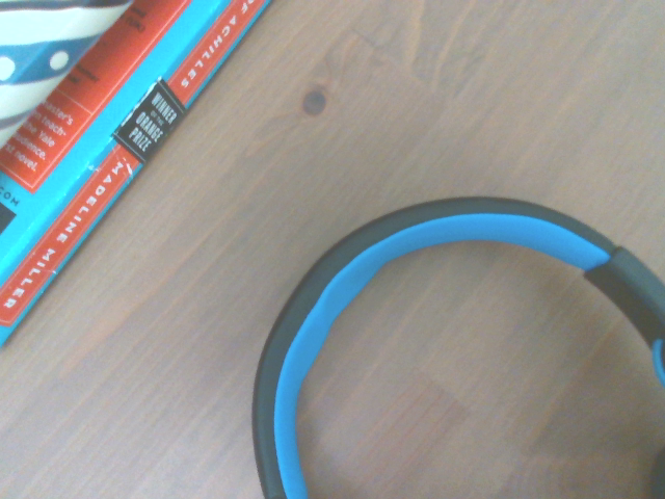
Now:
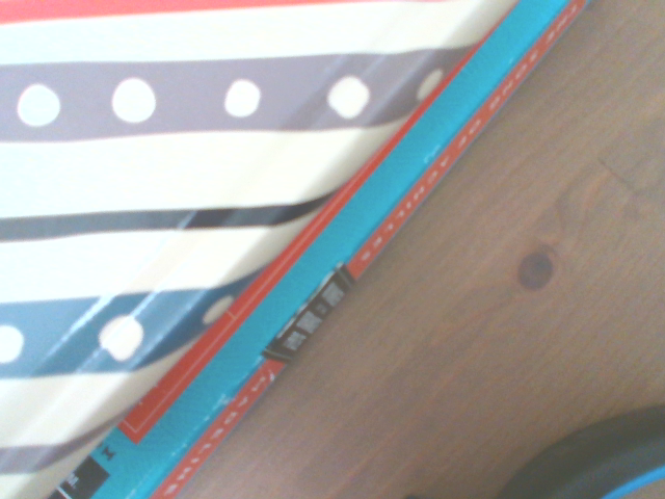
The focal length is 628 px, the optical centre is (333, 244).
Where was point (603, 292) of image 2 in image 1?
[359, 114]
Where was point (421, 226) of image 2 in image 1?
[234, 77]
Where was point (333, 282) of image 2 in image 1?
[158, 92]
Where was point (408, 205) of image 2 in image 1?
[211, 49]
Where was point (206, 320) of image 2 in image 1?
[52, 65]
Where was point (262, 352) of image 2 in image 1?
[112, 135]
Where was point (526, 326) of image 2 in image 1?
[310, 140]
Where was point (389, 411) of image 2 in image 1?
[220, 201]
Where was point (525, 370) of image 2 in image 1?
[310, 168]
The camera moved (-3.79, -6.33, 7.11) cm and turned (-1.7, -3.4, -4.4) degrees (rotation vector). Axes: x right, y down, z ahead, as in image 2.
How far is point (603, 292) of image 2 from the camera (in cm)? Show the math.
In image 1: (359, 114)
Lens distortion: small
Corrected for the turn = (359, 114) rotated by (1.7, 3.4, 4.4) degrees = (407, 98)
Parallax in x = 407 − 603 = -196 px
Pixels from centre = 407 − 333 = 74 px
Depth = (focal length × move right − pixels from centre × move ahead) ÷ parallax = (628 × (-3.79) − 74 × 7.11) ÷ (-196) = (-2380.12 − 526.14) ÷ (-196) = -2906.26 ÷ (-196) = 14.8 cm
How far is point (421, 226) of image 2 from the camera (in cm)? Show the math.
In image 1: (234, 77)
Lens distortion: small
Corrected for the turn = (234, 77) rotated by (1.7, 3.4, 4.4) degrees = (285, 52)
Parallax in y = 52 − 226 = -174 px
Pixels from centre = 52 − 244 = -192 px
Depth = (focal length × move down − pixels from centre × move ahead) ÷ parallax = (628 × (-6.33) − (-192) × 7.11) ÷ (-174) = (-3975.24 − (-1365.12)) ÷ (-174) = -2610.12 ÷ (-174) = 15.0 cm
